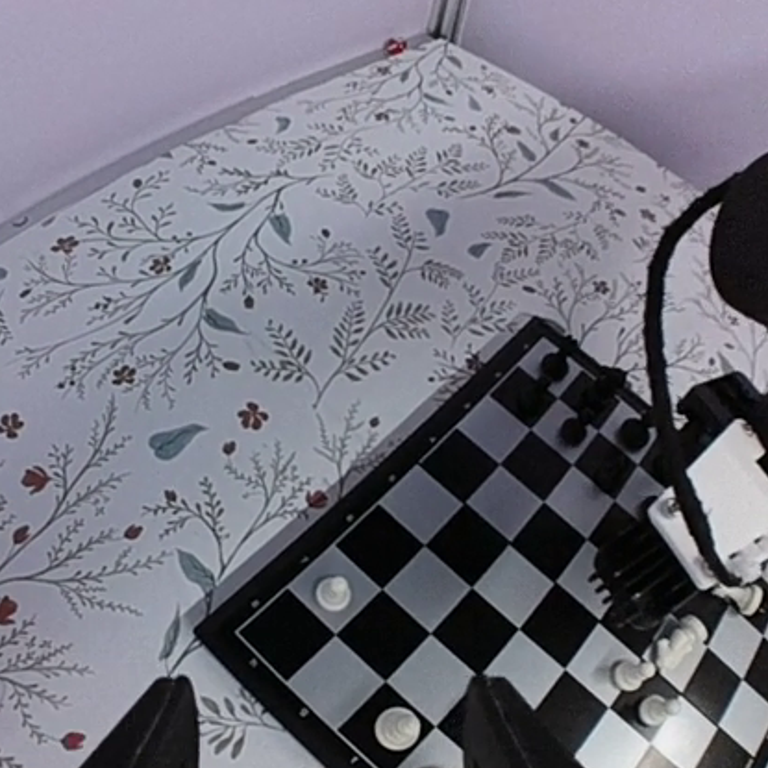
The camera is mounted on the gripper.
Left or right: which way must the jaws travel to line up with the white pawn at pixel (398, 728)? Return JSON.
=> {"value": "right"}
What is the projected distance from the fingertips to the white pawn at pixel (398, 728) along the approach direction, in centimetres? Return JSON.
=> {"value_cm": 9.7}
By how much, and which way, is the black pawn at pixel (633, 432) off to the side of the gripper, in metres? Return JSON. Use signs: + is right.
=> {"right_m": 0.178}
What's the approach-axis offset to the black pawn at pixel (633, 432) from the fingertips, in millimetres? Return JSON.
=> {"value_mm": 236}
